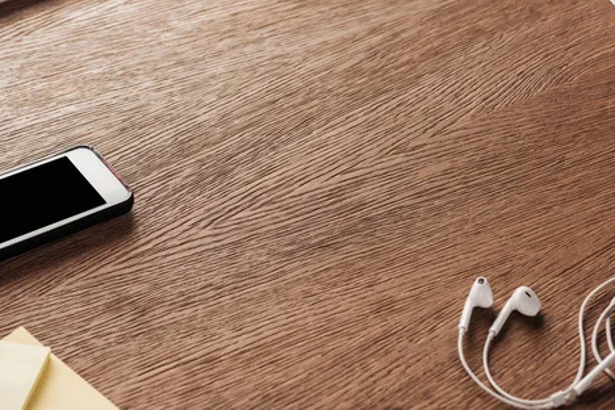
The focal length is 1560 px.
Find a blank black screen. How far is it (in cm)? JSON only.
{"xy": [15, 205], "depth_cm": 85.6}
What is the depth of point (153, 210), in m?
0.88
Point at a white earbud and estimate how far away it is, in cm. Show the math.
Position in the image: (476, 301)
Endpoints: (460, 329), (486, 280)
Size in pixels = sqrt((486 - 460)^2 + (329 - 280)^2) = 55 px
Physical size: about 2.9 cm
Distance = focal length * physical size / size in pixels = 1560 * 2.9 / 55 = 82.3 cm
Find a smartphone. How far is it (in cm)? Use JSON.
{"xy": [13, 212], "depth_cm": 85.2}
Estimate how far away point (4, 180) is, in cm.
87.1
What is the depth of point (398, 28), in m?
1.03
